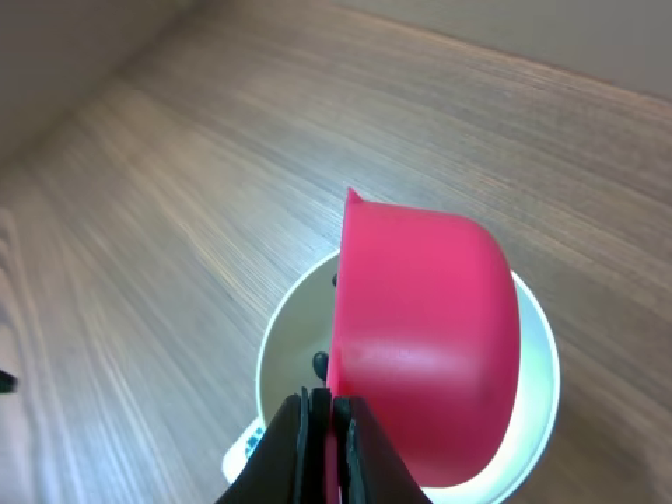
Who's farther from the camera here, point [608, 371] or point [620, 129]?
Point [620, 129]
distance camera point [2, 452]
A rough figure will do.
45 centimeters
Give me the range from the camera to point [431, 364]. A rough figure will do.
11 centimeters
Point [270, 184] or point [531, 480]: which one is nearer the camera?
Point [531, 480]
